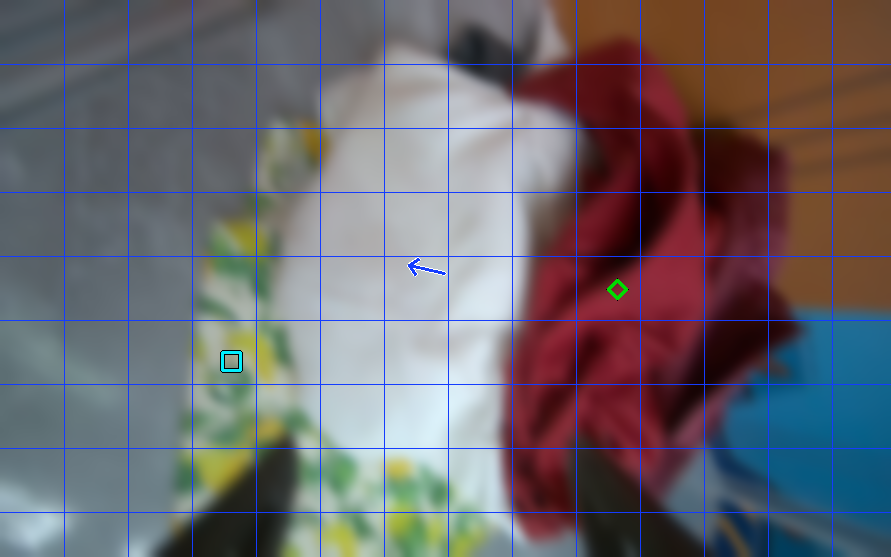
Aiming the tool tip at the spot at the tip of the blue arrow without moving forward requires 0.013 m to the left and 0.011 m up.
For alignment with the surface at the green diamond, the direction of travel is right.
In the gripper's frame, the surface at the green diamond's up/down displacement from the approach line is 0.004 m up.
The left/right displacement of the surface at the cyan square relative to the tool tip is 0.106 m to the left.
